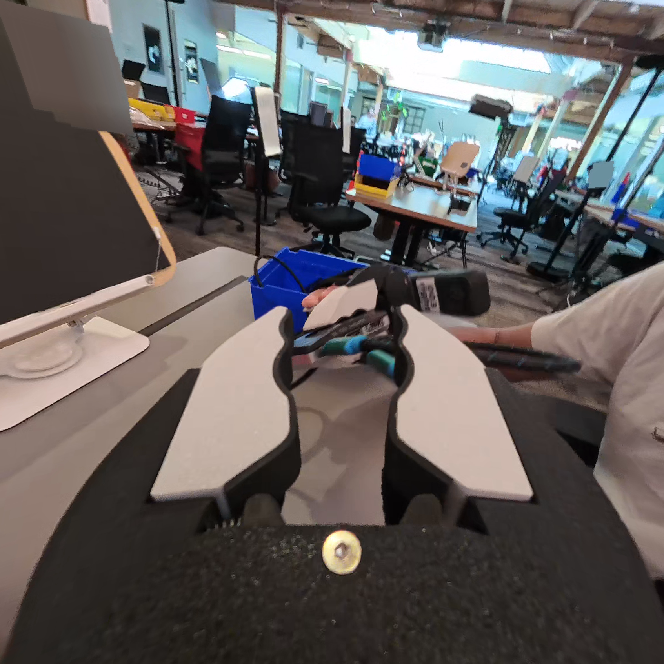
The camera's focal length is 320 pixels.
### For the grey table at (199, 282) and the spot at (248, 538), whose distance to the camera is larger?
the grey table at (199, 282)

### Distance of the spot at (331, 197) from the lens?
2511 millimeters

### distance the grey table at (199, 282) and the spot at (248, 538)
758 millimeters

### Checking: how far is the spot at (147, 162) from my camera right now?
4716 millimeters

### Which of the spot at (154, 387) and the spot at (599, 341) is the camera farther from?
the spot at (154, 387)

### Which is at less depth: the spot at (304, 206) or the spot at (287, 323)?
the spot at (287, 323)

